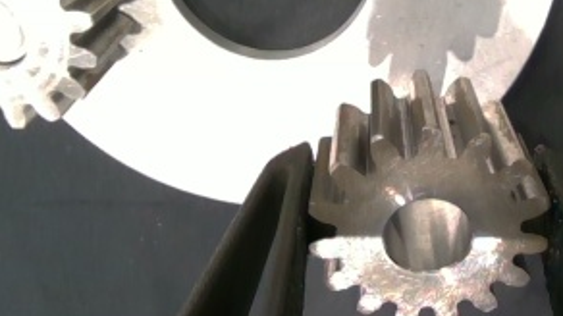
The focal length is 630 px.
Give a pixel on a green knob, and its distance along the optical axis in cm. no green knob visible
Work out how far pixel (x=342, y=12) is from the camera's viewpoint. ~15.8cm
